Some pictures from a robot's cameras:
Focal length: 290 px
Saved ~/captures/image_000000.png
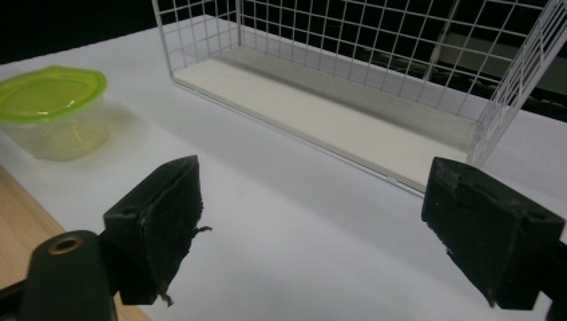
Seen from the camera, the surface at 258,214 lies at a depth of 10.2 inches.
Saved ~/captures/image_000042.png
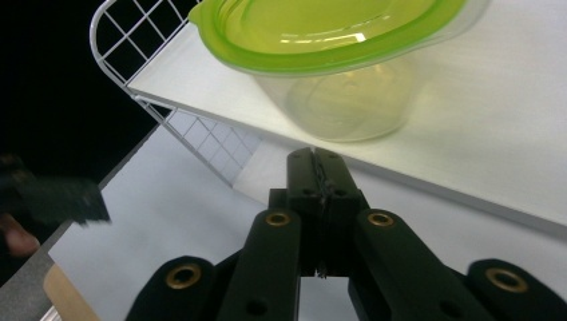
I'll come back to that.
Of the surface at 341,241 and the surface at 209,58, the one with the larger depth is the surface at 209,58.
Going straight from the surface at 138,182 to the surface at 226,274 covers 18.1 inches.
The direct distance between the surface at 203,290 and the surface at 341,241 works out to 1.6 inches.
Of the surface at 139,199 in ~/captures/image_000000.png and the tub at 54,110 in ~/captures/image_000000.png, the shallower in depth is the surface at 139,199 in ~/captures/image_000000.png.
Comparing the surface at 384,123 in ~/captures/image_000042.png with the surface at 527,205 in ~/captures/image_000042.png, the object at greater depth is the surface at 384,123 in ~/captures/image_000042.png.
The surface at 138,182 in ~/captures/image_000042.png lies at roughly 18.3 inches from the camera.
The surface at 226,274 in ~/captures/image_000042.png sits 2.4 inches from the camera.
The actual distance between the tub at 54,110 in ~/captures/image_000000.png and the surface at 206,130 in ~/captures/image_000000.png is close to 5.7 inches.
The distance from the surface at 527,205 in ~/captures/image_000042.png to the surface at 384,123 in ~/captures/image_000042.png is 2.5 inches.
